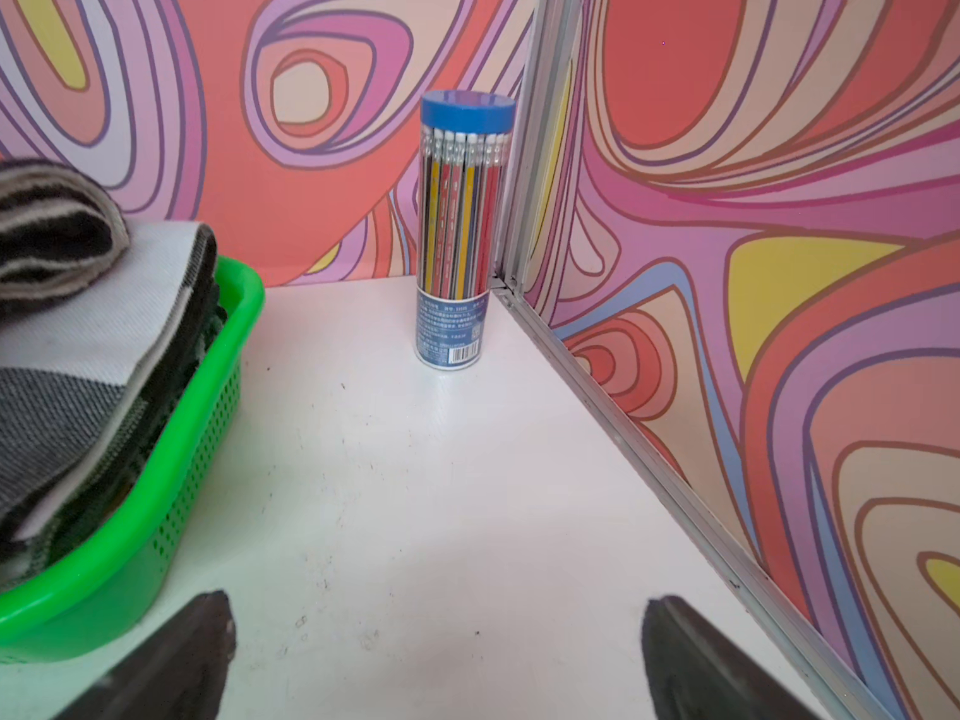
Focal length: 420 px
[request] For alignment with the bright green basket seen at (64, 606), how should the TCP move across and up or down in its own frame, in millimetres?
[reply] left by 133 millimetres and down by 42 millimetres
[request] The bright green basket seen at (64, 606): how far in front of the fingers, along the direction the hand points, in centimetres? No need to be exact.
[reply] 3 centimetres
